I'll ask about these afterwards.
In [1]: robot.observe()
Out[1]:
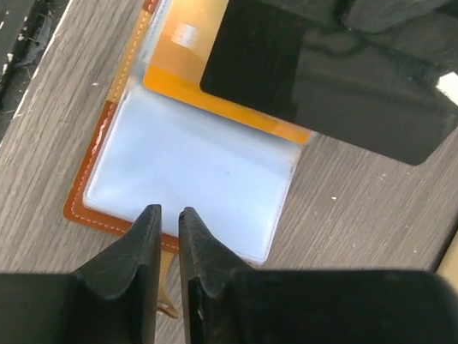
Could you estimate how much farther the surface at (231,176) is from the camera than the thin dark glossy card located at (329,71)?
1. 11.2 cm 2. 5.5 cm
2
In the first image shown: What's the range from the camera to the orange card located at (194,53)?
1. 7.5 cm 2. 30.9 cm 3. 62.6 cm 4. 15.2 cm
4
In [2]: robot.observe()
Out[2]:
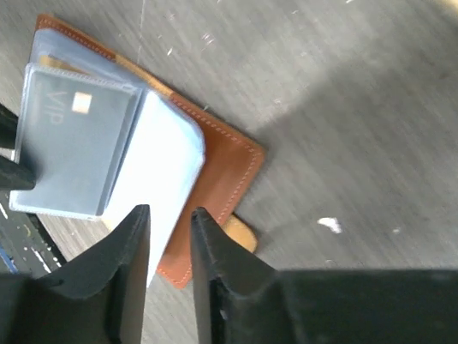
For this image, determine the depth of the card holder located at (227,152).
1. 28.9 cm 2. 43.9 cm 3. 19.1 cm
3
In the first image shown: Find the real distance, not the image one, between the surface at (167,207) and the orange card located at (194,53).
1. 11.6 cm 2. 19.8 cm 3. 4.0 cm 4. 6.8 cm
4
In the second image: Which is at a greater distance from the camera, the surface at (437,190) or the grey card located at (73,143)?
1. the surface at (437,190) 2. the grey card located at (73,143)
2
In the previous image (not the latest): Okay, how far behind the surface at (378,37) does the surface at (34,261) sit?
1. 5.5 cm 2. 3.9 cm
1
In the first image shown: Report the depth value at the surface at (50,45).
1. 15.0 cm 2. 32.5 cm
1
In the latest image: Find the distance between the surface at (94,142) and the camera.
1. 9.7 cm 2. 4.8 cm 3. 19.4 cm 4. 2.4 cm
3
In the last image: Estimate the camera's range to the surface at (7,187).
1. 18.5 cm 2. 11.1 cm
1
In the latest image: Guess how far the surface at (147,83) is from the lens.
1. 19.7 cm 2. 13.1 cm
1
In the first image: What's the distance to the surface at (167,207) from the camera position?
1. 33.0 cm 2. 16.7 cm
2
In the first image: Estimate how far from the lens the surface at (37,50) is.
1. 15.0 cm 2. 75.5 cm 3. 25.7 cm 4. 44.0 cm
1
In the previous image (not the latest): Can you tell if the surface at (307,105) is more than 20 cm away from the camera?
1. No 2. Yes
1
